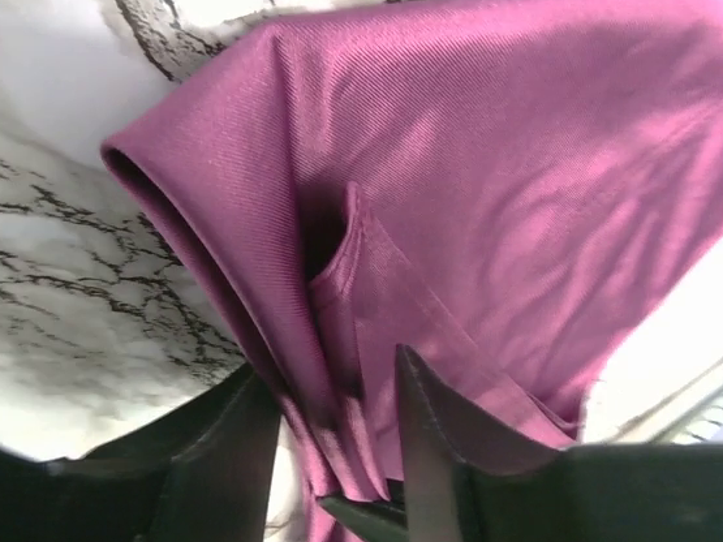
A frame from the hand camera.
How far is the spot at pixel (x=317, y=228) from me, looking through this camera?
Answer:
0.122m.
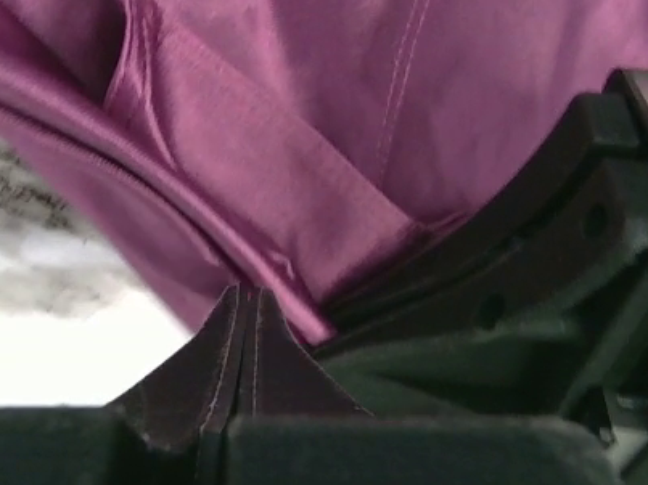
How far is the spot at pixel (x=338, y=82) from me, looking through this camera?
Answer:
0.175m.
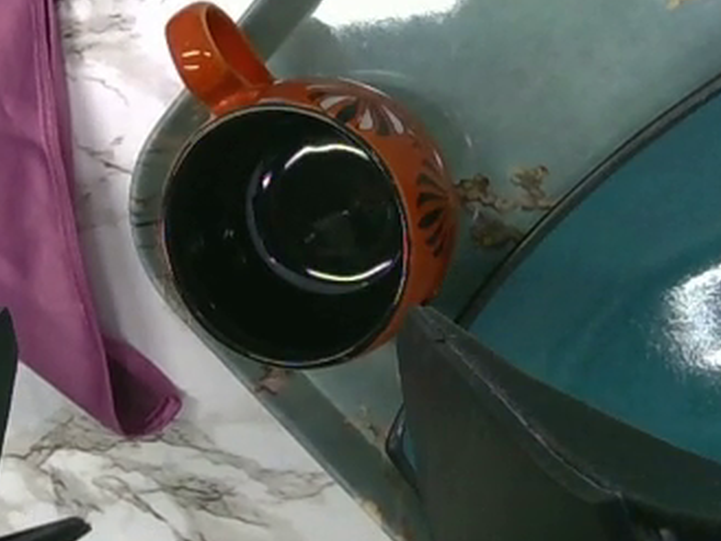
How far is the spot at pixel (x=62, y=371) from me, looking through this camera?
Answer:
0.331m.
